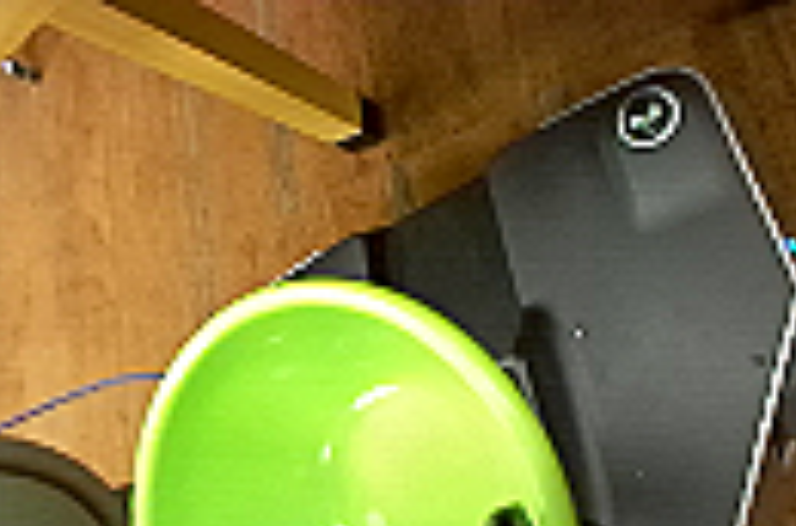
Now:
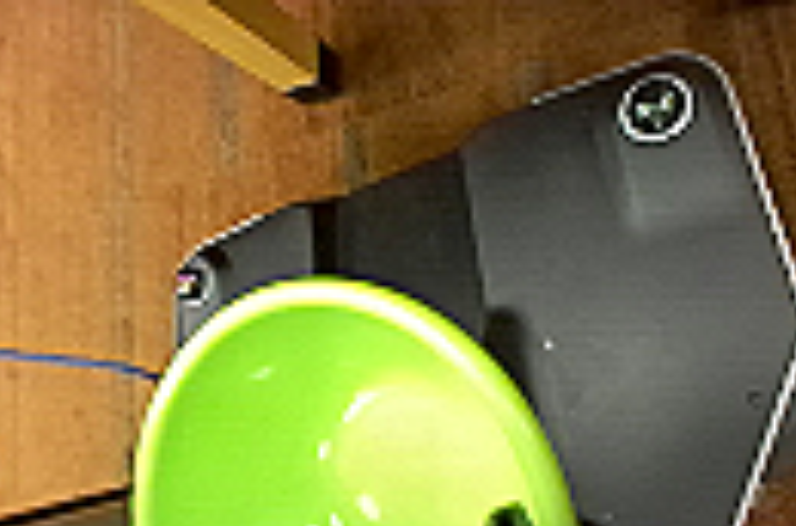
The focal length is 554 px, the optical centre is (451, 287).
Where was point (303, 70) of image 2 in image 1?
[347, 122]
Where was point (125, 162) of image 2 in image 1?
[203, 221]
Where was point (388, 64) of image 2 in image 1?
[423, 107]
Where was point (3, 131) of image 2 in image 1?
[98, 206]
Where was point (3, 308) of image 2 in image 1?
[109, 361]
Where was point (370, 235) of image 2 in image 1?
[418, 262]
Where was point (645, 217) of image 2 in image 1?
[648, 213]
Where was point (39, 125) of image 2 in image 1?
[129, 197]
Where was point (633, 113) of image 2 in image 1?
[628, 124]
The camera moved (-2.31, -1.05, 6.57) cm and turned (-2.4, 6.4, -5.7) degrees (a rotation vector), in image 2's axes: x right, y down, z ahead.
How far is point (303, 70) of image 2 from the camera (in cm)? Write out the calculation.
In image 1: (347, 122)
Lens distortion: small
Without the rotation = (347, 122) rotated by (2.4, -6.4, 5.7) degrees = (298, 79)
Parallax in y = 79 − 70 = 9 px, too small to triangulate
Depth by eye ≈ 83.7 cm
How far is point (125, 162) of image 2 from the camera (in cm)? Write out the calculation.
In image 1: (203, 221)
Lens distortion: small
Without the rotation = (203, 221) rotated by (2.4, -6.4, 5.7) degrees = (132, 164)
Parallax in x = 132 − 125 = 7 px, too small to triangulate
Depth by eye ≈ 119.4 cm
